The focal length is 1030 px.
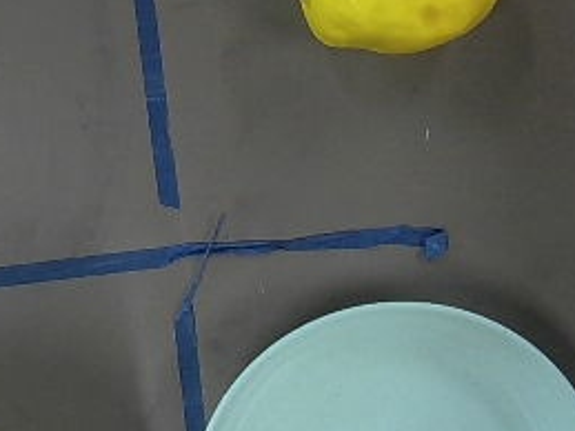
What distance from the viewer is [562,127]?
0.521 meters

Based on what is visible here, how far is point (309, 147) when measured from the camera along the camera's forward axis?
0.507 metres

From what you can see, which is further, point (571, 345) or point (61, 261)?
point (571, 345)

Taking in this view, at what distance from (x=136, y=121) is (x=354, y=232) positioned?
0.120m

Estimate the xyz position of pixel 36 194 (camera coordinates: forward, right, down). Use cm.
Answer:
(49.2, -12.3, -1.0)

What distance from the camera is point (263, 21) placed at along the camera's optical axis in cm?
49.8

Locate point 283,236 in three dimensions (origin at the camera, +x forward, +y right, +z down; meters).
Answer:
(0.510, -0.003, 0.010)

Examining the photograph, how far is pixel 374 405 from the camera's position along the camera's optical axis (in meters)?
0.515

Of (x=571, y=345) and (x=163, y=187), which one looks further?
(x=571, y=345)

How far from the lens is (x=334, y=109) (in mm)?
507

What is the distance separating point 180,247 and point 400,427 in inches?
5.50

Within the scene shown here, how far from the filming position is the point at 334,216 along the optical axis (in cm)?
51.2

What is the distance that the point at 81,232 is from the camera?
1.631 ft

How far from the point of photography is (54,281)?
498mm

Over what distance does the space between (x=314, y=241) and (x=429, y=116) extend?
0.083m

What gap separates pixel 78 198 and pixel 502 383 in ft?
0.737

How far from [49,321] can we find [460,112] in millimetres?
226

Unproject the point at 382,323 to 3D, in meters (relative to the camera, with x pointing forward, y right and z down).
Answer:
(0.502, 0.045, 0.052)

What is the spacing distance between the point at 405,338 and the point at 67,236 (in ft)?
0.562

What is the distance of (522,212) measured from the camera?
523 millimetres
